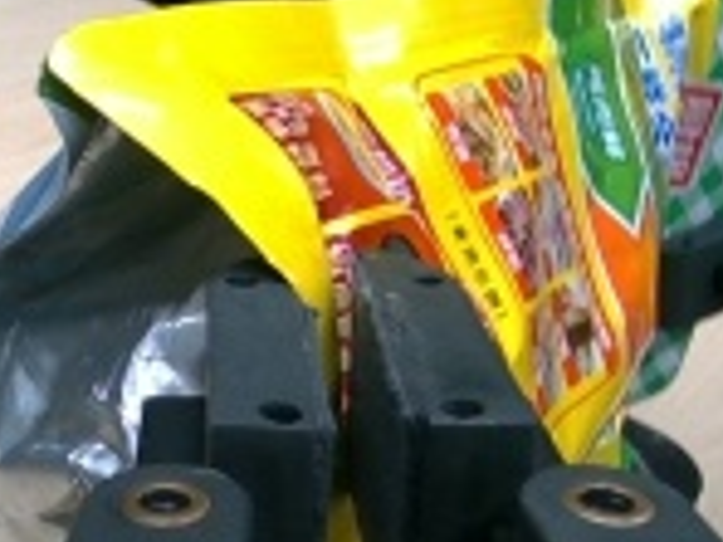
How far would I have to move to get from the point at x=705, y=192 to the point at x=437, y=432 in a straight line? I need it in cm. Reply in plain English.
The 3D distance between the point at x=705, y=192 and the point at x=437, y=432 comes to 19.4 cm.

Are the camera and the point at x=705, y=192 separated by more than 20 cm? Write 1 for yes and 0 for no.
1

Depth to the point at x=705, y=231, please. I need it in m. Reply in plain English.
From the lens, the point at x=705, y=231 is about 0.260 m away.

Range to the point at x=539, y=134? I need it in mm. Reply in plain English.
Seen from the camera, the point at x=539, y=134 lies at a depth of 177 mm.

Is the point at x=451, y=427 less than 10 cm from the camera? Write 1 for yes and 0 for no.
1

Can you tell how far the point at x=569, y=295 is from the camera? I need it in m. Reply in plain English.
Measured from the camera, the point at x=569, y=295 is 0.176 m away.

